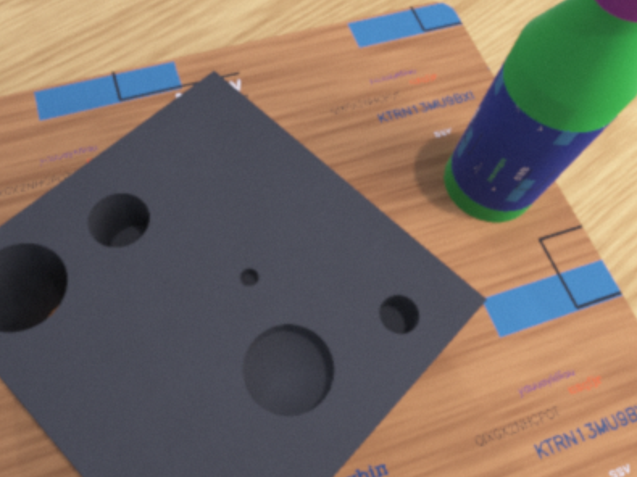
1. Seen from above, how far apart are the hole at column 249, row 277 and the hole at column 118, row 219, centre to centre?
6.2cm
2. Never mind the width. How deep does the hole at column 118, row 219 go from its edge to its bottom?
3.2cm
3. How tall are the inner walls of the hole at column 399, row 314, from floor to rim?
1.5cm
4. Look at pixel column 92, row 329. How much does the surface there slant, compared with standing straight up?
90°
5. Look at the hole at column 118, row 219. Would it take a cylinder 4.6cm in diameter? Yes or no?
no
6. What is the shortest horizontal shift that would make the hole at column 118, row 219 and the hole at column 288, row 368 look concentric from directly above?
9.7cm
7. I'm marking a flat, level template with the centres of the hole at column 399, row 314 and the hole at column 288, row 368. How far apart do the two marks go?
5.1cm
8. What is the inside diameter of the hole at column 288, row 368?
3.6cm
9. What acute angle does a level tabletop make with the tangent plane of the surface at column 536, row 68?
63°
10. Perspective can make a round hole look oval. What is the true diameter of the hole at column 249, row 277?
0.8cm
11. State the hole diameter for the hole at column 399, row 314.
1.7cm
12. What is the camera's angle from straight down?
25°
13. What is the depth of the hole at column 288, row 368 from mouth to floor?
1.1cm
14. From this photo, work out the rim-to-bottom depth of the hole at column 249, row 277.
0.7cm
